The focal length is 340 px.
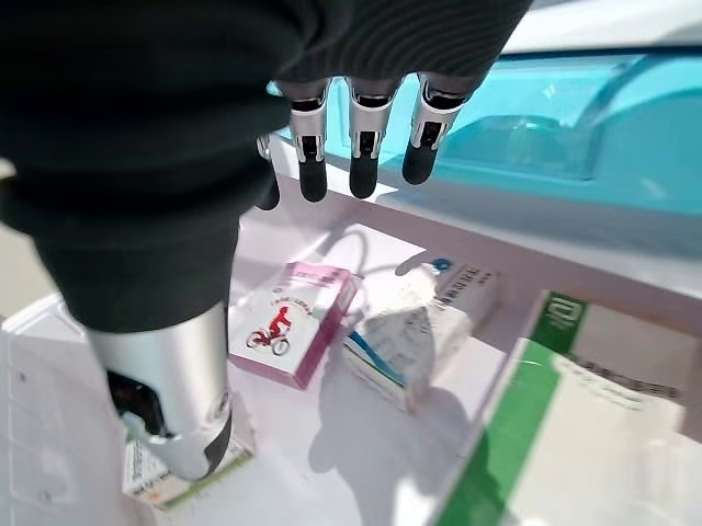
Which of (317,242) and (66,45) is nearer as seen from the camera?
(66,45)

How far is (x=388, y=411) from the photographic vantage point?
230mm

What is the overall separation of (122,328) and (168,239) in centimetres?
2.1

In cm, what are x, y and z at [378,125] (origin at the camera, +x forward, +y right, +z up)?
(12.7, 1.2, 5.3)

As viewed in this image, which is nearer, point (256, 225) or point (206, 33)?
point (206, 33)

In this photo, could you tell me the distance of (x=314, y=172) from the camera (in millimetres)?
151

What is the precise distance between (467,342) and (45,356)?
32.1cm

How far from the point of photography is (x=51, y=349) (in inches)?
10.26

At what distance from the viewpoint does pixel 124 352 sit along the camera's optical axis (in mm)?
63

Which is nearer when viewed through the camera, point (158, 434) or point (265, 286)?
point (158, 434)

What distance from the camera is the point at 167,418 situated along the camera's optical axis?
68mm

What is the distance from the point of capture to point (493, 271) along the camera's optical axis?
0.27 metres

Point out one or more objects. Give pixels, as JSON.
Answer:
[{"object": "larger green-and-white box", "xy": [559, 429]}, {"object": "white-and-blue box", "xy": [411, 334]}]

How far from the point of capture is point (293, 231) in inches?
14.74

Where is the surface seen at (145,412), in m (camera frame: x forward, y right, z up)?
(0.067, -0.040, -0.029)

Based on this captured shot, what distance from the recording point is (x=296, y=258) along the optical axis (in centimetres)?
37.7

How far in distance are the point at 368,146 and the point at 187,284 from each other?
0.10m

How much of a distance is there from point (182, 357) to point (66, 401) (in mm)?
261
